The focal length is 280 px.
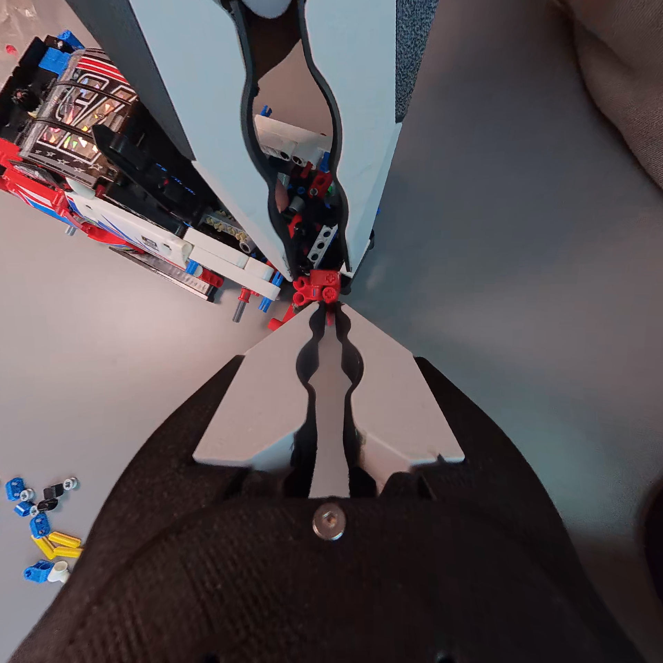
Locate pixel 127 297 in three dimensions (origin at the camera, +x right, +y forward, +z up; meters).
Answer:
(-0.156, 0.213, 0.026)

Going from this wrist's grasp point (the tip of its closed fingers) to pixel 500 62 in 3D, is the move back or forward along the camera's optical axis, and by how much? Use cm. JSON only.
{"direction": "forward", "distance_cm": 3.3}

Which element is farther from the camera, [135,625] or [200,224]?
[200,224]

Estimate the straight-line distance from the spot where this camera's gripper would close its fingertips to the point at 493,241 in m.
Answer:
0.11

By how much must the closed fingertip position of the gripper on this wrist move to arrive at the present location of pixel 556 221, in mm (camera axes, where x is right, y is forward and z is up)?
(135, 15, 52)

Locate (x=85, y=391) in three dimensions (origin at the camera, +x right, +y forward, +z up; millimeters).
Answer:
(-184, 208, -45)

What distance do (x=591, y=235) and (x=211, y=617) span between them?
0.757 feet

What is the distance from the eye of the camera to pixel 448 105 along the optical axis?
0.19 metres

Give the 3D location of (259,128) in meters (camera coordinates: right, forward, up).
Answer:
(-0.040, 0.156, 0.114)

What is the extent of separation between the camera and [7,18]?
0.24 m

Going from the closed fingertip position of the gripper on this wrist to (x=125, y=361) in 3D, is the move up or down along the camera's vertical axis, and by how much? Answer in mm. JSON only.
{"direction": "down", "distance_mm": 37}

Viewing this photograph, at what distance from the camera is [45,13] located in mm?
268

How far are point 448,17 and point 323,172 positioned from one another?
0.535ft

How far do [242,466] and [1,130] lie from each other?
29.5cm

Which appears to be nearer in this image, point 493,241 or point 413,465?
point 413,465

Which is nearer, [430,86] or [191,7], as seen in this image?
[191,7]

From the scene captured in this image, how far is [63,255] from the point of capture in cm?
22.9

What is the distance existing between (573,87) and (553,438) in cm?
21.6

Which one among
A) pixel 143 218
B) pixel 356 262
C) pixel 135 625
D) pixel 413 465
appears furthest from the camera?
pixel 143 218

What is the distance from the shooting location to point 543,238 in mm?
167

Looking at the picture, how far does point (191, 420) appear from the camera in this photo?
7.3 centimetres

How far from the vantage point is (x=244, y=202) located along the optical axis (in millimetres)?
106

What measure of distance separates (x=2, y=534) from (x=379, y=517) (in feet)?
1.03

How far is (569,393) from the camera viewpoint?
154 millimetres

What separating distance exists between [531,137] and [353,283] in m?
0.14

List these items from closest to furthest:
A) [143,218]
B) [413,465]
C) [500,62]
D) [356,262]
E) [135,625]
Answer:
[135,625]
[413,465]
[356,262]
[143,218]
[500,62]

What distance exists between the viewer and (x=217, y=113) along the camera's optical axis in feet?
0.28
